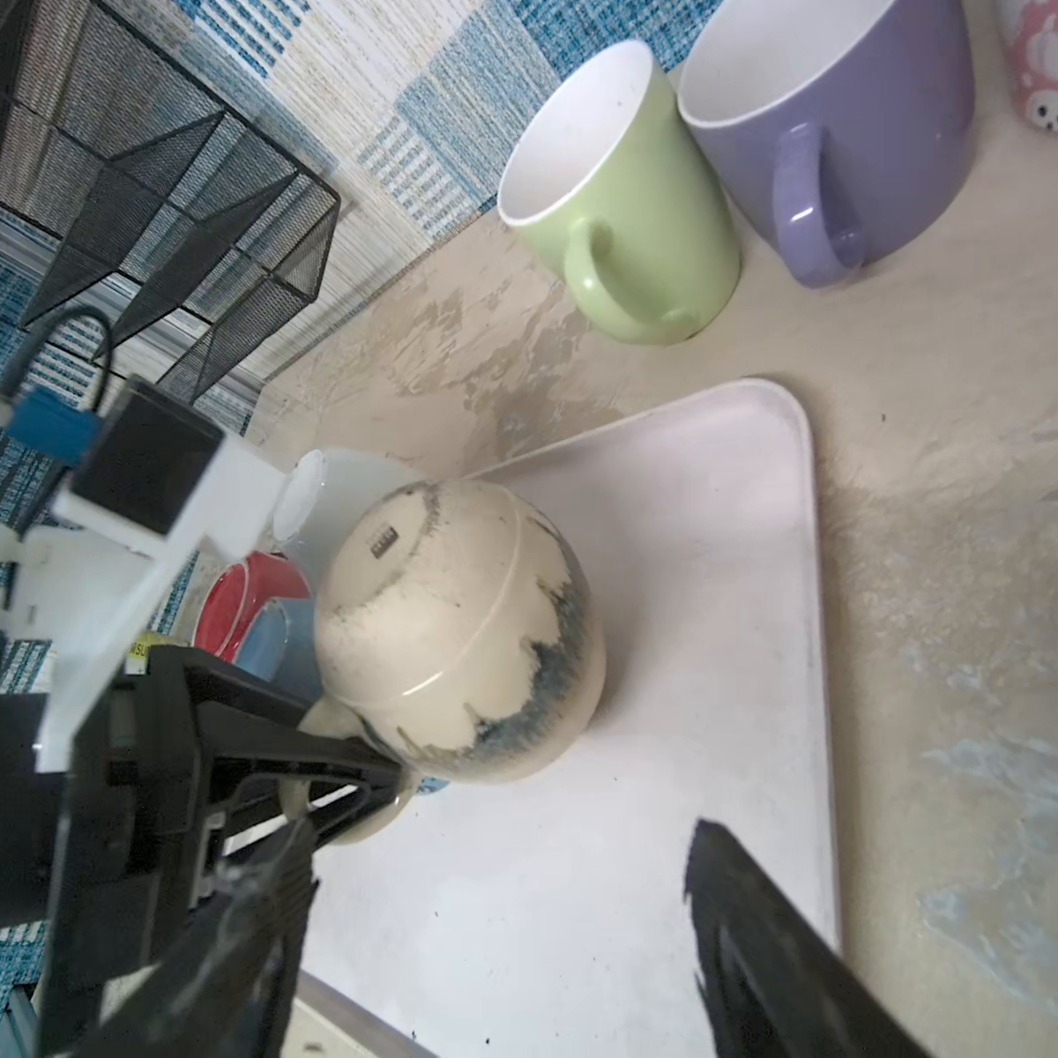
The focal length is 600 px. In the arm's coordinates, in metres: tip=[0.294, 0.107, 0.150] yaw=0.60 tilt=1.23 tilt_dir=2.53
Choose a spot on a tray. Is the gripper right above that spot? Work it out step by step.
Tray: at (718, 549)
Spot straight below the gripper: (827, 919)
Error right in the image ≈ -0.005 m
Error up in the image ≈ 0.122 m
Image right, in the arm's axes = (cos(yaw), sin(yaw)) = (cos(0.60), sin(0.60)) = (0.825, 0.565)
Image up, in the arm's axes = (-sin(yaw), cos(yaw)) = (-0.565, 0.825)
Move = error right × image right + error up × image up = -0.005 × (0.825, 0.565) + 0.122 × (-0.565, 0.825) = (-0.073, 0.098) m
New position = tip + move = (0.294, 0.107) + (-0.073, 0.098) = (0.221, 0.205) m
Length of the move = √((-0.073)² + 0.098²) = 0.122 m
Lined up (within 0.02 m)? 0.122 ≥ 0.02, so no
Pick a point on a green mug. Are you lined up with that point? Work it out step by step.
Green mug: at (626, 210)
Spot straight below the gripper: (827, 919)
Error right in the image ≈ 0.019 m (measured parallel to the ground, though from here the point appears left of the landing spot)
Error up in the image ≈ 0.228 m
Image right, in the arm's axes = (cos(yaw), sin(yaw)) = (cos(0.60), sin(0.60)) = (0.825, 0.565)
Image up, in the arm's axes = (-sin(yaw), cos(yaw)) = (-0.565, 0.825)
Move = error right × image right + error up × image up = 0.019 × (0.825, 0.565) + 0.228 × (-0.565, 0.825) = (-0.113, 0.199) m
New position = tip + move = (0.294, 0.107) + (-0.113, 0.199) = (0.181, 0.306) m
Length of the move = √((-0.113)² + 0.199²) = 0.229 m
Lined up (within 0.02 m)? 0.229 ≥ 0.02, so no
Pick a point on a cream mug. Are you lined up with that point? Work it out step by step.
Cream mug: at (460, 631)
Spot straight below the gripper: (827, 919)
Error right in the image ≈ -0.054 m
Error up in the image ≈ 0.068 m
Image right, in the arm's axes = (cos(yaw), sin(yaw)) = (cos(0.60), sin(0.60)) = (0.825, 0.565)
Image up, in the arm's axes = (-sin(yaw), cos(yaw)) = (-0.565, 0.825)
Move = error right × image right + error up × image up = -0.054 × (0.825, 0.565) + 0.068 × (-0.565, 0.825) = (-0.083, 0.026) m
New position = tip + move = (0.294, 0.107) + (-0.083, 0.026) = (0.211, 0.133) m
Length of the move = √((-0.083)² + 0.026²) = 0.087 m
Lined up (within 0.02 m)? 0.087 ≥ 0.02, so no
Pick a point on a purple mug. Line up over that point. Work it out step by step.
Purple mug: at (838, 120)
Spot straight below the gripper: (827, 919)
Error right in the image ≈ 0.091 m
Error up in the image ≈ 0.199 m
Image right, in the arm's axes = (cos(yaw), sin(yaw)) = (cos(0.60), sin(0.60)) = (0.825, 0.565)
Image up, in the arm's axes = (-sin(yaw), cos(yaw)) = (-0.565, 0.825)
Move = error right × image right + error up × image up = 0.091 × (0.825, 0.565) + 0.199 × (-0.565, 0.825) = (-0.037, 0.216) m
New position = tip + move = (0.294, 0.107) + (-0.037, 0.216) = (0.257, 0.323) m
Length of the move = √((-0.037)² + 0.216²) = 0.219 m
Lined up before the move (within 0.02 m)? 0.219 ≥ 0.02, so no
